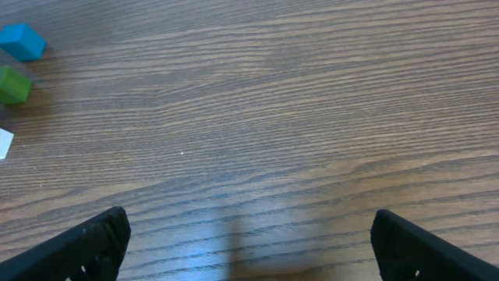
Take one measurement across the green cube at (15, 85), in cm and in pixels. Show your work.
Actual size ≈ 3.3 cm
Endpoints: (15, 70), (15, 103)
Apparent size = 103 − 70 = 33 px
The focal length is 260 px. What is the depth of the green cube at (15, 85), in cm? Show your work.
Distance = focal length × actual size ÷ apparent size = 260 × 3.3 ÷ 33 = 26.0 cm
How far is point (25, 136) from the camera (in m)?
0.243
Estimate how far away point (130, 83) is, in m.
0.253
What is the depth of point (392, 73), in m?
0.219
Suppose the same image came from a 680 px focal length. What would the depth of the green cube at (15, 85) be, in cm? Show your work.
Distance = focal length × actual size ÷ apparent size = 680 × 3.3 ÷ 33 = 68.0 cm
